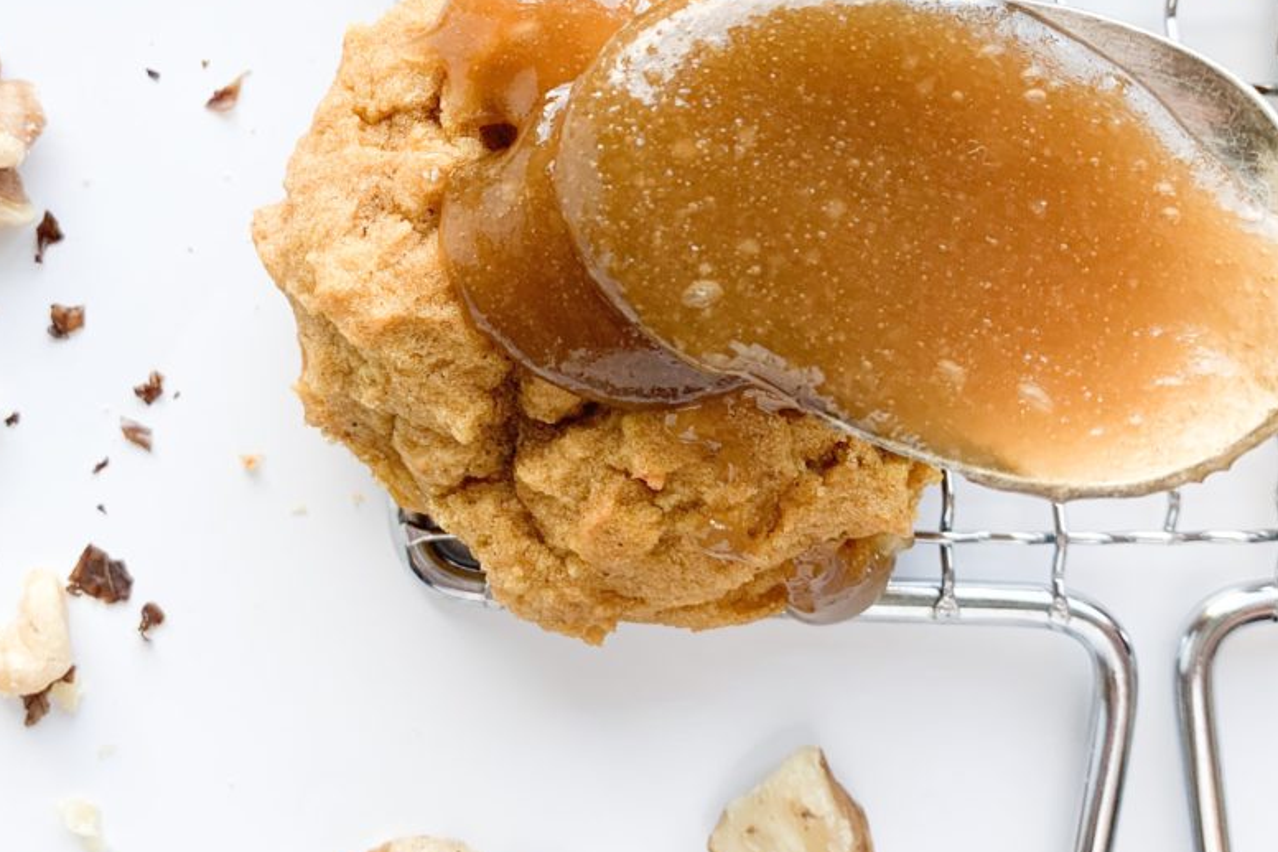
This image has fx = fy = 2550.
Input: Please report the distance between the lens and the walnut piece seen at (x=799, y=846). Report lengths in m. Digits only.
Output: 0.25
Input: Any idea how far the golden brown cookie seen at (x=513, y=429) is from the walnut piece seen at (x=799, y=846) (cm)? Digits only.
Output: 6
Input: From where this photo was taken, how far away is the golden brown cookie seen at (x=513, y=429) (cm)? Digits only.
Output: 22
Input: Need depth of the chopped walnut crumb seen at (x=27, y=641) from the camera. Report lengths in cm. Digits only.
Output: 25
